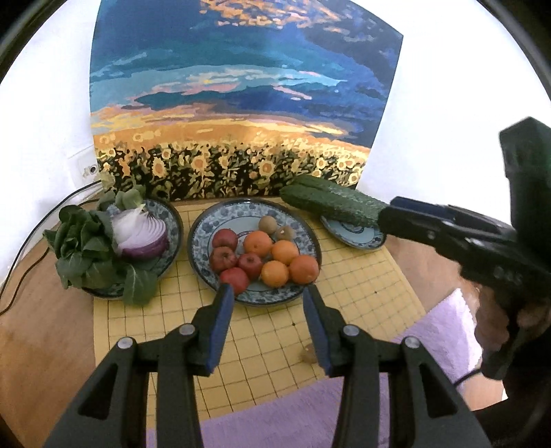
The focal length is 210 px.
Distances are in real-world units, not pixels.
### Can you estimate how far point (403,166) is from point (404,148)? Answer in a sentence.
They're about 4.1 centimetres apart.

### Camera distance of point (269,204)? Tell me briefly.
Roughly 33.1 centimetres from the viewpoint.

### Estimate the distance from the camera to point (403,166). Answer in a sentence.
It's roughly 38.0 centimetres from the lens.

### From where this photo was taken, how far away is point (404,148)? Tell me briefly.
Depth: 35.6 centimetres.

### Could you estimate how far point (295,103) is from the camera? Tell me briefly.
About 27.3 centimetres from the camera.

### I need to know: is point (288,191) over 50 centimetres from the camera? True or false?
false

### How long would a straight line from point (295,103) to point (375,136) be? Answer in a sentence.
The distance is about 19.2 centimetres.

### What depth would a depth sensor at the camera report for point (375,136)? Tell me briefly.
About 35.1 centimetres.

